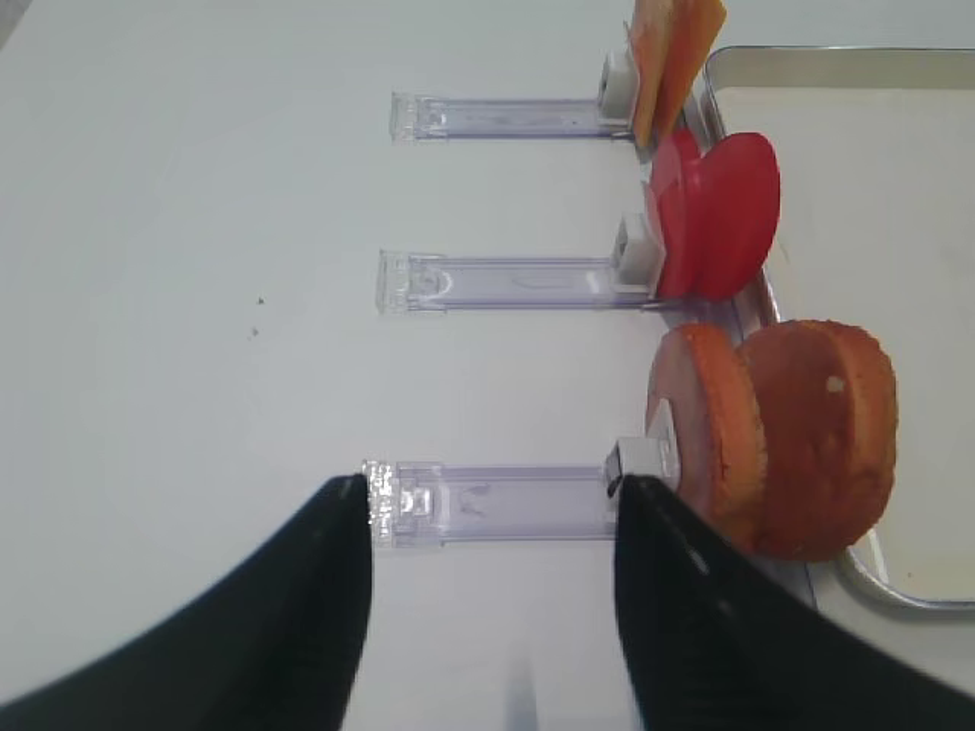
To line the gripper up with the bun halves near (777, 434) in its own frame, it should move 4.4 inches to the right and 2.8 inches down.
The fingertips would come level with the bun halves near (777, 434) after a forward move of 5.9 inches.
